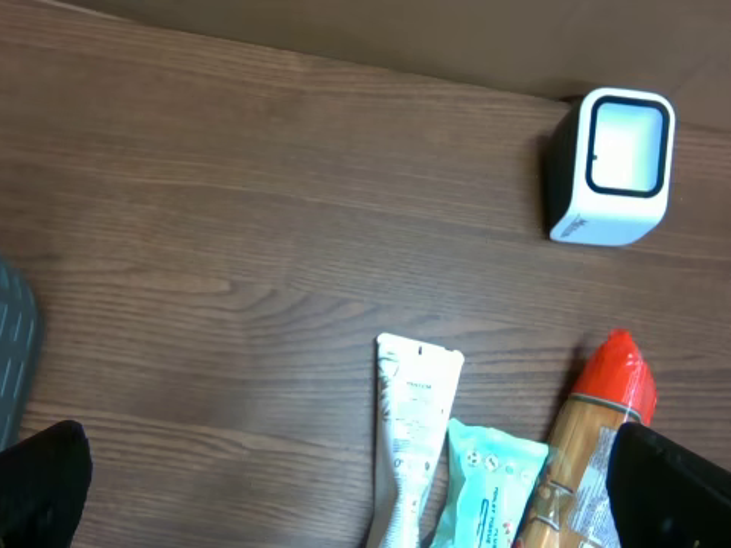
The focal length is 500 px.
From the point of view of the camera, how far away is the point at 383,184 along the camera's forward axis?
1.586 feet

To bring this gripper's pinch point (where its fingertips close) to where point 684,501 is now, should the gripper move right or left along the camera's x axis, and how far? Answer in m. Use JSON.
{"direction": "right", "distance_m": 0.053}

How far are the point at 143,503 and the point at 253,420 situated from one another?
0.102m

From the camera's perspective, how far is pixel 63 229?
42.4cm

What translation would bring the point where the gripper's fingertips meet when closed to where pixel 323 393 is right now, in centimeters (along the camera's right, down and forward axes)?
(-3.0, 6.7, 32.1)

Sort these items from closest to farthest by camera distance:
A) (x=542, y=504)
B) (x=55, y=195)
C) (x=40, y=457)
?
(x=40, y=457) → (x=542, y=504) → (x=55, y=195)

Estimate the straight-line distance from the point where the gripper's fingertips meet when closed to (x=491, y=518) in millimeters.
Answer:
329

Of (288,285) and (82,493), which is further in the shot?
(288,285)

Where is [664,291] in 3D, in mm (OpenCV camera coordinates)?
(291, 17, 494)

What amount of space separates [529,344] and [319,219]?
0.734 ft

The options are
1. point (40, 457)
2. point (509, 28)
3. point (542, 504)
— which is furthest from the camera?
point (509, 28)

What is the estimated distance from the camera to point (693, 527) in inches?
2.90

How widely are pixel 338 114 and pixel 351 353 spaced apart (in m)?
0.241

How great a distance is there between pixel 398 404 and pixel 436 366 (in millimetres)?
51

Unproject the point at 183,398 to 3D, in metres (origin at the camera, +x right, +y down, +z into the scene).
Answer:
(-0.150, 0.102, 0.398)

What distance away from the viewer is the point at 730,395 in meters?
0.471

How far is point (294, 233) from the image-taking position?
1.492ft

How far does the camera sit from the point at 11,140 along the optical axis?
44.1cm

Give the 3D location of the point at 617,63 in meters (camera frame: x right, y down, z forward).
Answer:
(0.246, -0.207, 0.494)

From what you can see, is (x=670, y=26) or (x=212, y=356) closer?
(x=212, y=356)

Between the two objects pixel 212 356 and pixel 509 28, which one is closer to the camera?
pixel 212 356

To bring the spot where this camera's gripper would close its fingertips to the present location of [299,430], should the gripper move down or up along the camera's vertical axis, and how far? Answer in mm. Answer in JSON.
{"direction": "down", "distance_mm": 94}

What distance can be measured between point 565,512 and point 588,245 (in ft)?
0.819

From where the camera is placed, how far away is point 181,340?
0.411m

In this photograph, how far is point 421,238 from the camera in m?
0.472

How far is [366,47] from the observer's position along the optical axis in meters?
0.511

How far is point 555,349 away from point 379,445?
187mm
